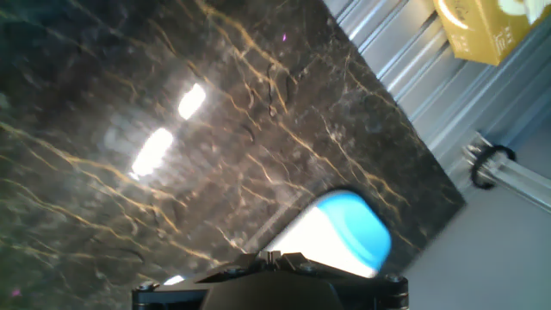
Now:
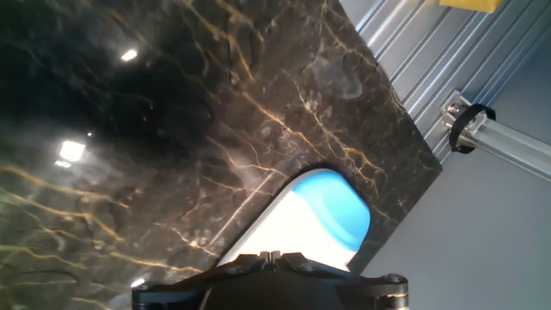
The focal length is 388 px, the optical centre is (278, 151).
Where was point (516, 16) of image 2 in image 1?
[538, 67]
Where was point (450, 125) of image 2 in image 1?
[472, 163]
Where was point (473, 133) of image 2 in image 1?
[493, 171]
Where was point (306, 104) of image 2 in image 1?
[331, 135]
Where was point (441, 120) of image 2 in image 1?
[464, 159]
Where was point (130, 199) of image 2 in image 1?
[188, 199]
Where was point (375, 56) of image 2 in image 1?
[395, 98]
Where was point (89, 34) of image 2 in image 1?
[171, 76]
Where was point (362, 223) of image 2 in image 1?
[381, 244]
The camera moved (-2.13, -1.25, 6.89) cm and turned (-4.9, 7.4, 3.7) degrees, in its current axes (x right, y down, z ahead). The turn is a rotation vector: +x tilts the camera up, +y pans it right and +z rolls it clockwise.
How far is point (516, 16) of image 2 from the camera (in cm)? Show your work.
Match in image 1: (538, 67)
Lens distortion: small
With the camera's turn undone = (538, 67) rotated by (4.9, -7.4, -3.7) degrees = (469, 25)
Shift in x = 469 − 516 = -47 px
Pixels from centre = 469 − 278 = 191 px
Depth = (focal length × move right − pixels from centre × move ahead) / shift = (388 × (-2.13) − 191 × 6.89) / (-47) = (-826.44 − 1315.99) / (-47) = -2142.43 / (-47) = 45.6 cm
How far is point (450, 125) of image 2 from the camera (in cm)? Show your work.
Match in image 1: (472, 163)
Lens distortion: small
With the camera's turn undone = (472, 163) rotated by (4.9, -7.4, -3.7) degrees = (413, 120)
Shift in x = 413 − 450 = -37 px
Pixels from centre = 413 − 278 = 135 px
Depth = (focal length × move right − pixels from centre × move ahead) / shift = (388 × (-2.13) − 135 × 6.89) / (-37) = (-826.44 − 930.15) / (-37) = -1756.59 / (-37) = 47.5 cm
